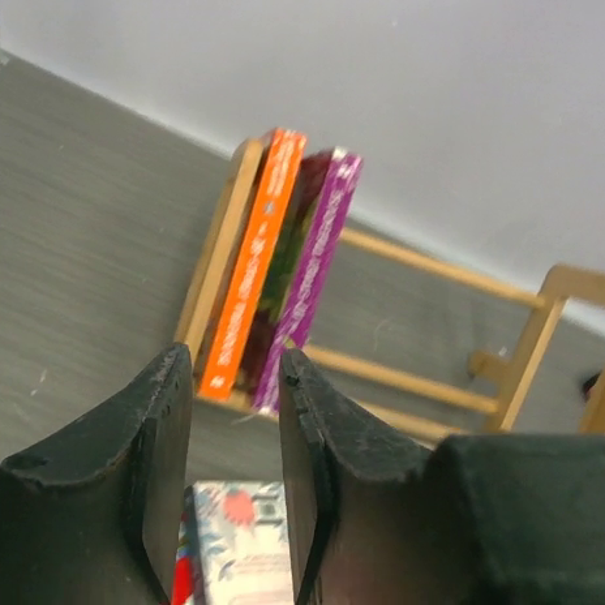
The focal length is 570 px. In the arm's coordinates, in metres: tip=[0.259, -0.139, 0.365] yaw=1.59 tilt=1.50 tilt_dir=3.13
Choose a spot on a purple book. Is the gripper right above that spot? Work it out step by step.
Purple book: at (331, 167)
Where the gripper would land: (82, 578)
Gap right in the picture ~ 0.104 m
Gap up in the picture ~ 0.221 m
Picture right, in the arm's axes = (cos(yaw), sin(yaw)) = (cos(1.59), sin(1.59)) = (-0.019, 1.000)
Picture up, in the arm's axes = (-sin(yaw), cos(yaw)) = (-1.000, -0.019)
Move = gap right * picture right + gap up * picture up = 0.104 * (-0.019, 1.000) + 0.221 * (-1.000, -0.019) = (-0.223, 0.100) m
Target = tip + move = (0.259, -0.139) + (-0.223, 0.100) = (0.036, -0.039) m
Distance to move = sqrt((-0.223)**2 + 0.100**2) = 0.244 m
Lined up (within 0.02 m)? 0.244 >= 0.02, so no
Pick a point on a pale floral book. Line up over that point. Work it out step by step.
Pale floral book: at (235, 507)
Where the gripper would land: (82, 578)
Gap right in the picture ~ 0.104 m
Gap up in the picture ~ 0.047 m
Picture right, in the arm's axes = (cos(yaw), sin(yaw)) = (cos(1.59), sin(1.59)) = (-0.019, 1.000)
Picture up, in the arm's axes = (-sin(yaw), cos(yaw)) = (-1.000, -0.019)
Move = gap right * picture right + gap up * picture up = 0.104 * (-0.019, 1.000) + 0.047 * (-1.000, -0.019) = (-0.049, 0.103) m
Target = tip + move = (0.259, -0.139) + (-0.049, 0.103) = (0.210, -0.036) m
Distance to move = sqrt((-0.049)**2 + 0.103**2) = 0.114 m
Lined up to begin with (within 0.02 m)? 0.114 >= 0.02, so no
